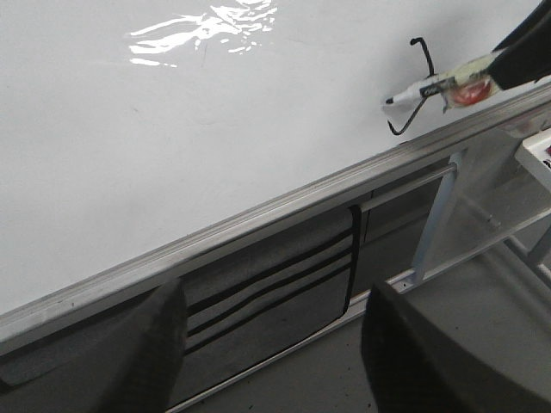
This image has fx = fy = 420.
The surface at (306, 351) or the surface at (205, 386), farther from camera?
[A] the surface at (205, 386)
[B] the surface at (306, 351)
B
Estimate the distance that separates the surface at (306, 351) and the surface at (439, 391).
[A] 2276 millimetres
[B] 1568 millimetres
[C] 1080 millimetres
C
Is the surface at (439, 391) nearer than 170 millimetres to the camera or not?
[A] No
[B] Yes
B
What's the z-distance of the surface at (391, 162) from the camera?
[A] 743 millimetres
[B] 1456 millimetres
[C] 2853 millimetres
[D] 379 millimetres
D
